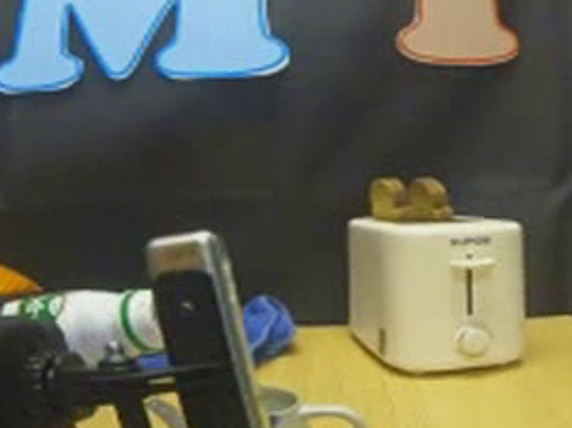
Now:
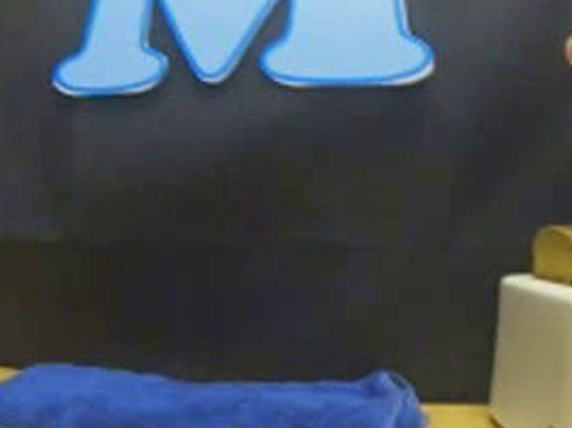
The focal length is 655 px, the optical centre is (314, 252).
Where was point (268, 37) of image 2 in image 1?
[161, 41]
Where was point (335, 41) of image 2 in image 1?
[212, 43]
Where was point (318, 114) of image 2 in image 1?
[202, 101]
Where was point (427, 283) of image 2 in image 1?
[290, 227]
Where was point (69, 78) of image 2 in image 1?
[4, 79]
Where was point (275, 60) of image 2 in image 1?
[166, 60]
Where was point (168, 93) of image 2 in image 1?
[84, 89]
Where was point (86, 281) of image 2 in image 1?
[25, 241]
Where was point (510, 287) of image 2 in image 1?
[354, 228]
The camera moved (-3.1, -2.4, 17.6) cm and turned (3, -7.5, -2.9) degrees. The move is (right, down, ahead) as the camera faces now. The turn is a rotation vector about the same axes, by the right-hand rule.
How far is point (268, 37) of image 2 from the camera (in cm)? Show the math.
Same point in image 1: (161, 41)
Lens distortion: too large to triangulate
Estimated depth ≈ 59.1 cm
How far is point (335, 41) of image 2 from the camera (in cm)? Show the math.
Same point in image 1: (212, 43)
Lens distortion: too large to triangulate
Estimated depth ≈ 58.5 cm
